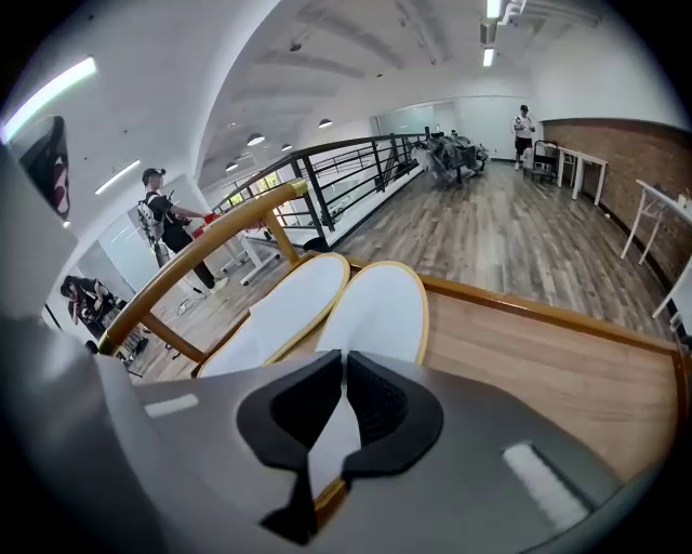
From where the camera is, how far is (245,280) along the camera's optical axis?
5.390 feet

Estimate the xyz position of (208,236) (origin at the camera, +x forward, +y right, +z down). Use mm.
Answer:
(181, -189, -46)

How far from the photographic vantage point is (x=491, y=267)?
0.924 m

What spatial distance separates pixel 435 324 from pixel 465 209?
216.1 cm

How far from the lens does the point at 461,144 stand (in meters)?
2.124

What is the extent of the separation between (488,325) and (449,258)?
1.218 m

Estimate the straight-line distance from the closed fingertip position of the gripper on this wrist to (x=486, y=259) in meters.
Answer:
1.385

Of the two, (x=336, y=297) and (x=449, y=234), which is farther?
(x=449, y=234)

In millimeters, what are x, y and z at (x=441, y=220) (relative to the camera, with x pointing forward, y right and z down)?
(1580, 1038, -543)

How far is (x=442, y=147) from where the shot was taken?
10.087ft

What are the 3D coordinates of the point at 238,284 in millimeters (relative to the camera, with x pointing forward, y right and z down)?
(1757, -1305, 169)

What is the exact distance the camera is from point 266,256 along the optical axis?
2.111 metres

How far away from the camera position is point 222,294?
1674mm

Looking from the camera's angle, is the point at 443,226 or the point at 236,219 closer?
the point at 236,219

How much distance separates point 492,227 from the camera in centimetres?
123.8

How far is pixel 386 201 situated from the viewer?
240.4 centimetres

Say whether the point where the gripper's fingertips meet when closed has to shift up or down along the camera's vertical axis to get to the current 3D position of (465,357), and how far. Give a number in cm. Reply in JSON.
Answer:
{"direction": "down", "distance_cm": 2.0}

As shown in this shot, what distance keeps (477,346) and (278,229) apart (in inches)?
11.94

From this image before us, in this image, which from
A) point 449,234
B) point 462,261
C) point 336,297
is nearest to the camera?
point 336,297

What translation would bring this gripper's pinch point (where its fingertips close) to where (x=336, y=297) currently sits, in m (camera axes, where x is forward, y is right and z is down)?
(0.094, -0.005, -0.019)

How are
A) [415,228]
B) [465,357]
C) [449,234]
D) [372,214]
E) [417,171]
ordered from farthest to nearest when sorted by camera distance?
[417,171] → [372,214] → [415,228] → [449,234] → [465,357]

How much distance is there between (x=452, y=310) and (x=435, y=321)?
0.022 m

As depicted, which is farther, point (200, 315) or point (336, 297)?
point (200, 315)

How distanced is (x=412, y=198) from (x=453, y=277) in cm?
178.5

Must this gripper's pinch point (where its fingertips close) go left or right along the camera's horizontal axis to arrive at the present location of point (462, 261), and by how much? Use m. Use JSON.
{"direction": "right", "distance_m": 0.872}

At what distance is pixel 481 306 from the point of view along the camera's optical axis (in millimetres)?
133

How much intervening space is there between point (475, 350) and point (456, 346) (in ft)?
0.054
